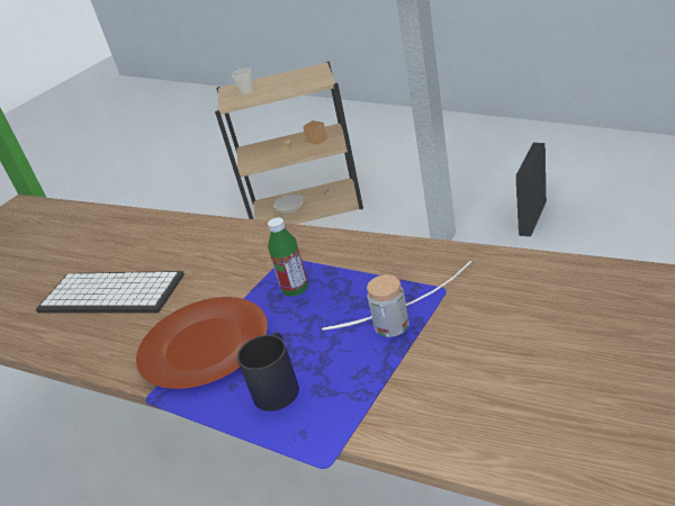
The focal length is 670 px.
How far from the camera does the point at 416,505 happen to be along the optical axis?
1.838 metres

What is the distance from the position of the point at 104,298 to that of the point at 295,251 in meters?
0.455

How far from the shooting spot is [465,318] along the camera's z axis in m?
1.200

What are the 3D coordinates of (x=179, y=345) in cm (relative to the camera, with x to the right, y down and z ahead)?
(-30.0, 17.7, 128.9)

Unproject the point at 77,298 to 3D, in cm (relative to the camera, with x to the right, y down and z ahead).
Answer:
(-56.5, 9.9, 147.8)

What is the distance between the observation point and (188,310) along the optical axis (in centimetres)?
136.2

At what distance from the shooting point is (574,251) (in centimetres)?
262.1

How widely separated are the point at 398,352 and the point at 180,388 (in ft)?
1.257

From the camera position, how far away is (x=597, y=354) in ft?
3.498

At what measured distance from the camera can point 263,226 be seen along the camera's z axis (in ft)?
5.281

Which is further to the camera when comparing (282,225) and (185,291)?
(185,291)

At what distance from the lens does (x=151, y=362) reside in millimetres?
1252

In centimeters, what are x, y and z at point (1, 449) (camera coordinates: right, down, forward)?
(-115.8, 67.8, 235.1)

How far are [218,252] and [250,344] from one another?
48.1 centimetres

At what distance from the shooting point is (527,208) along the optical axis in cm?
268.2

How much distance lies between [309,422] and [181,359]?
31.5cm

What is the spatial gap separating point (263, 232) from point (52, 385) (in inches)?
57.33

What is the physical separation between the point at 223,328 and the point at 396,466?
48.1 cm

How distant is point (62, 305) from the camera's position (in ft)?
4.831
